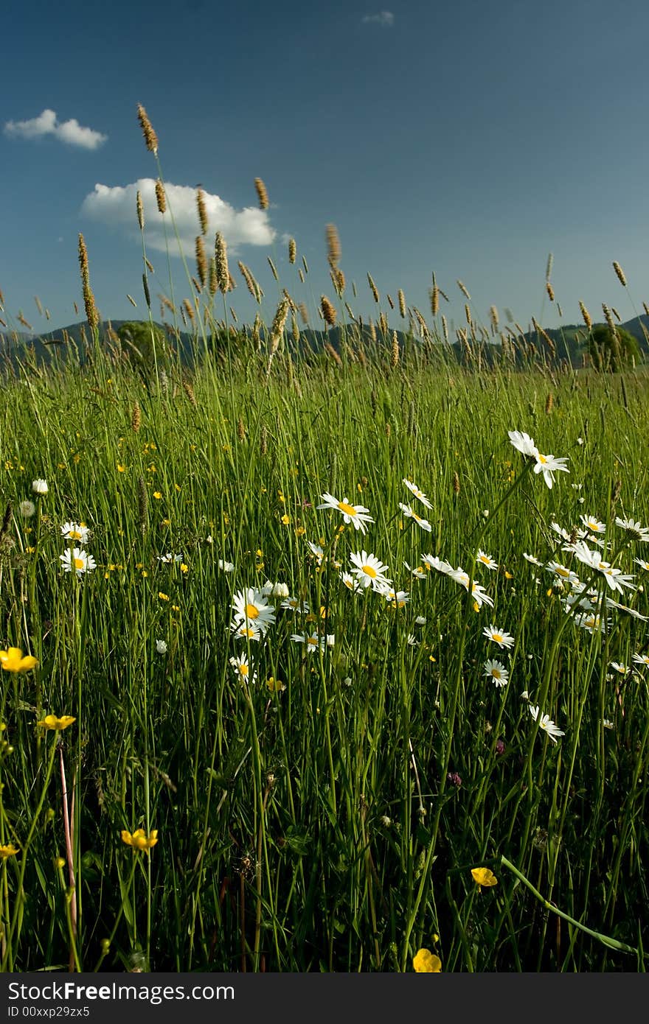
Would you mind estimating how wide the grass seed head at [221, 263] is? 9 millimeters.
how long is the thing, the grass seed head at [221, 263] 53 millimeters.
